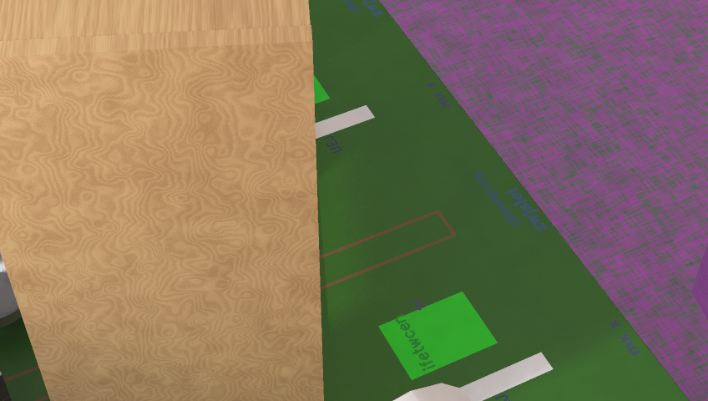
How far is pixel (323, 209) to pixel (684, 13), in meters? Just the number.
1.65
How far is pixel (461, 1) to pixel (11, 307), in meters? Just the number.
1.72
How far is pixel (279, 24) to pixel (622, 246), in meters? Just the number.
1.69
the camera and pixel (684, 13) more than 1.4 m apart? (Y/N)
Y
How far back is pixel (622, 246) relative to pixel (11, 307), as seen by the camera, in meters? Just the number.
1.10
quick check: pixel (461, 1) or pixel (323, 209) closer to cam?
pixel (323, 209)
